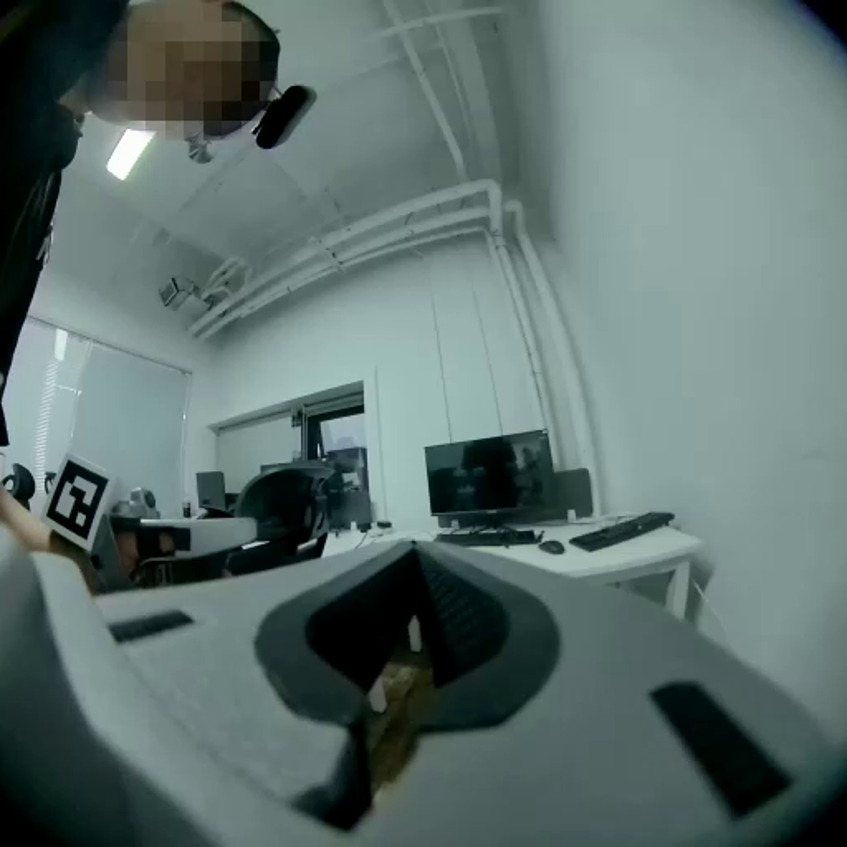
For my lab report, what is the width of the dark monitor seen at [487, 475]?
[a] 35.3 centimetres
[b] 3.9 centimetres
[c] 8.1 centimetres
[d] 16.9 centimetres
a

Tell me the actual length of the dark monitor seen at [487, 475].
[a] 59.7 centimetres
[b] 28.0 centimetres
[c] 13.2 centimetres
a

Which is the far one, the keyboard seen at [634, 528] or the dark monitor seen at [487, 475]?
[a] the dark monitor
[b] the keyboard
a

